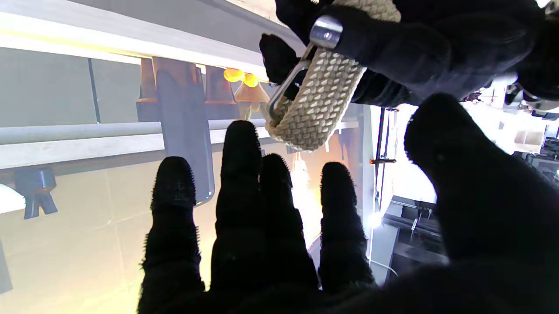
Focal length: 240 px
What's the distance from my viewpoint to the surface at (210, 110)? 453 millimeters.
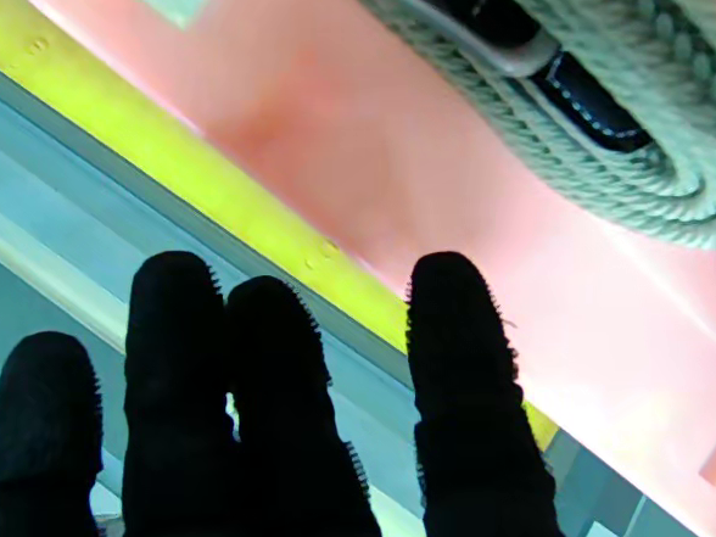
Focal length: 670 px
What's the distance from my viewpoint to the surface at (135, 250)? 482 millimeters.
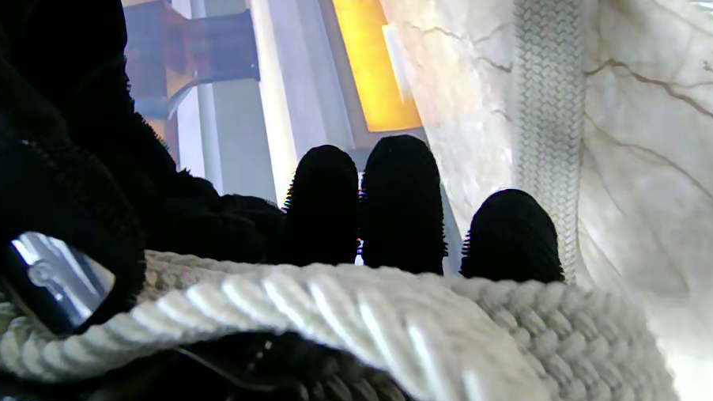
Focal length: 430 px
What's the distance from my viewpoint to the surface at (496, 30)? 301 millimeters.
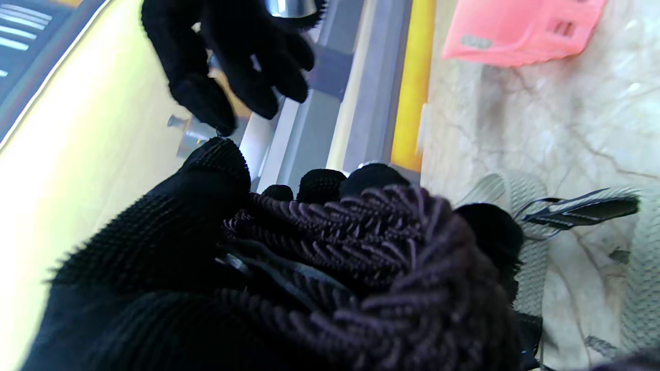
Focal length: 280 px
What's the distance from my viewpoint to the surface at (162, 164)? 426 millimeters.
